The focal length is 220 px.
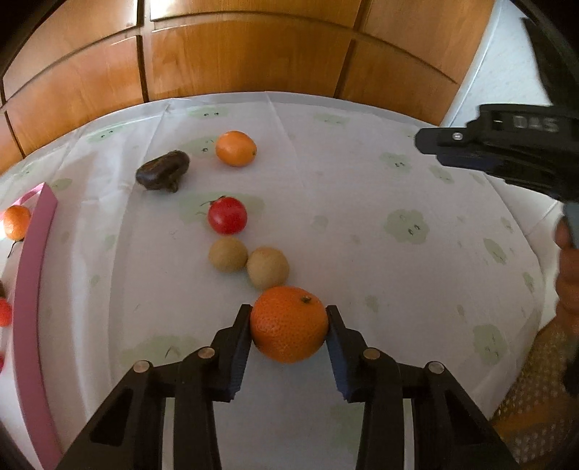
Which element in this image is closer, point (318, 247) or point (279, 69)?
point (318, 247)

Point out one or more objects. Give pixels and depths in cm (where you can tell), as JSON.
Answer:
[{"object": "dark brown fruit", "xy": [163, 174], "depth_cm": 14.9}, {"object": "smaller orange", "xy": [236, 148], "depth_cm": 18.2}, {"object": "red tomato", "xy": [227, 215], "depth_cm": 14.4}, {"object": "large orange", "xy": [288, 328], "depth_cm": 9.2}, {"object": "pink-rimmed tray", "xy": [31, 289]}]

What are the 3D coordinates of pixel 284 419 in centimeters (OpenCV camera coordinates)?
(-0.2, 9.3, 9.8)

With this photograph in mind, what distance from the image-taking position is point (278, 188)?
191mm

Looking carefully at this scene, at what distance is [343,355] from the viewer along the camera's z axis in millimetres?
77

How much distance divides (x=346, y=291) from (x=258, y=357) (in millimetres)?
73

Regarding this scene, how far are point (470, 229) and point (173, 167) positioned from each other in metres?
0.35

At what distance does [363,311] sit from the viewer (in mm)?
143

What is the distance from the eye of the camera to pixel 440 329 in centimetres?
14.3

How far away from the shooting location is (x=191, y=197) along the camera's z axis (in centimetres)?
17.0

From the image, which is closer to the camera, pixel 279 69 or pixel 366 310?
pixel 366 310

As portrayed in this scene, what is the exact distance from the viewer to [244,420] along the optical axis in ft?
0.31

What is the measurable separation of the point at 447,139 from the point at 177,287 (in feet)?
0.63

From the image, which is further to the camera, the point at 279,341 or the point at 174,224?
the point at 174,224

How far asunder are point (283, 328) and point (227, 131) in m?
0.24

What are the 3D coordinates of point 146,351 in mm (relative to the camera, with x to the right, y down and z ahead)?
(-84, 59, 103)

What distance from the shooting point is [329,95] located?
0.38 m

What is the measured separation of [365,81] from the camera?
0.35 metres
